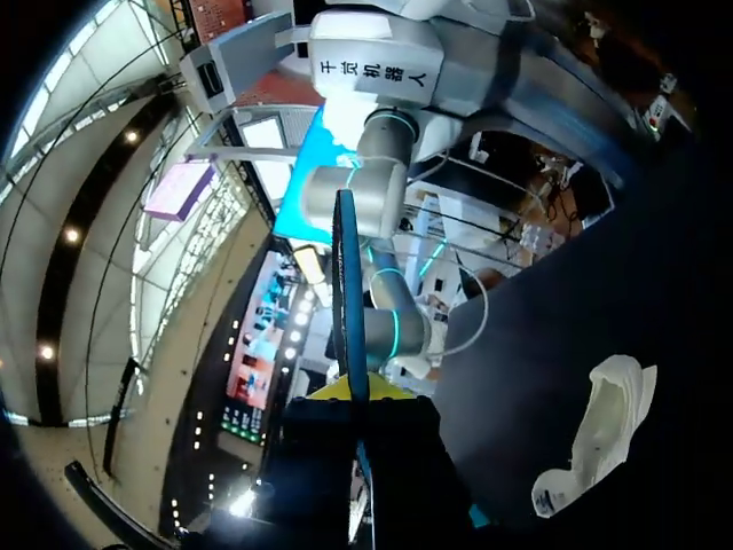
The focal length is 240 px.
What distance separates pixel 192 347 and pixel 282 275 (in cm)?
313.5

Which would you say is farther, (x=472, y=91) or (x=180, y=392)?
(x=180, y=392)

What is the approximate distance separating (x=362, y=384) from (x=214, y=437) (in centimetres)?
772.9

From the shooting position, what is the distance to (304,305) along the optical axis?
6.368m

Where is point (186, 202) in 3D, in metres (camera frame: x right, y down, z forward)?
(-1.538, -0.678, 1.599)

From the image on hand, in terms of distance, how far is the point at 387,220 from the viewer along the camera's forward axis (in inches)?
15.27

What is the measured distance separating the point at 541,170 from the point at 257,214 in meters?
6.283

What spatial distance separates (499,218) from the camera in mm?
1890

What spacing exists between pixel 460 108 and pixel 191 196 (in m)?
2.181

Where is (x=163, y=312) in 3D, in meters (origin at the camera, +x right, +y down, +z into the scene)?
(-4.554, 0.714, 4.063)

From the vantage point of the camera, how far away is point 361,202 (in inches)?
14.96

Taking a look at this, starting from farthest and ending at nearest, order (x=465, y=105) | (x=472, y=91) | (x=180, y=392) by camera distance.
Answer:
(x=180, y=392) > (x=465, y=105) > (x=472, y=91)

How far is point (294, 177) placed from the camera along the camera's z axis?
1452mm

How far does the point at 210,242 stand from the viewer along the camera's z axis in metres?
4.933

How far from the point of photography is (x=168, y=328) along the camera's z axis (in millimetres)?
4181

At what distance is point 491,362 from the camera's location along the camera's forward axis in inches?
23.63

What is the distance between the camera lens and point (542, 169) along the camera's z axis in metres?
1.400

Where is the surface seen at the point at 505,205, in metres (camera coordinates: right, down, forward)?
(1.227, -0.651, 1.776)

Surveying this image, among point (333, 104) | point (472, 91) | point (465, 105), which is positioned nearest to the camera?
point (472, 91)

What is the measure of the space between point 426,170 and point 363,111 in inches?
56.82

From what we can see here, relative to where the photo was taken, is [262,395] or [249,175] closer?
[249,175]

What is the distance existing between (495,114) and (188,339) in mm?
6318

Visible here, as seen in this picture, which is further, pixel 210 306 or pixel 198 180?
pixel 210 306
